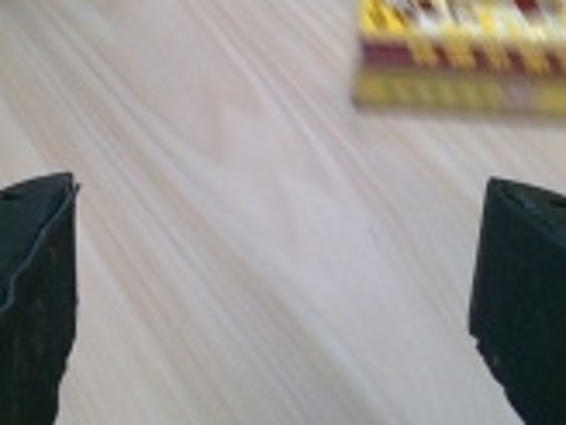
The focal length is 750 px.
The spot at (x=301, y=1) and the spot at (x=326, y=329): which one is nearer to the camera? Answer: The spot at (x=326, y=329).
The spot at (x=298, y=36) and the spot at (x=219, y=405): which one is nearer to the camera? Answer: The spot at (x=219, y=405).
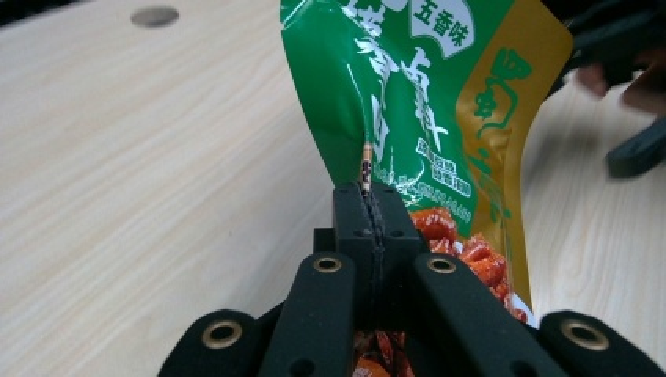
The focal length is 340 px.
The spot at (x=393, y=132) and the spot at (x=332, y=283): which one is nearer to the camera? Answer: The spot at (x=332, y=283).
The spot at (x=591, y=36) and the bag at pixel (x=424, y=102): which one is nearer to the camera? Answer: The bag at pixel (x=424, y=102).
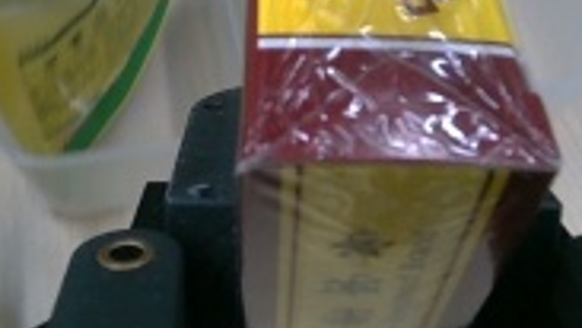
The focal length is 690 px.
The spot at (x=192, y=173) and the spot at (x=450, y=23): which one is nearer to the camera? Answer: The spot at (x=450, y=23).
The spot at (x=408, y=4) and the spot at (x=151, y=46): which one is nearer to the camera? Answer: The spot at (x=408, y=4).
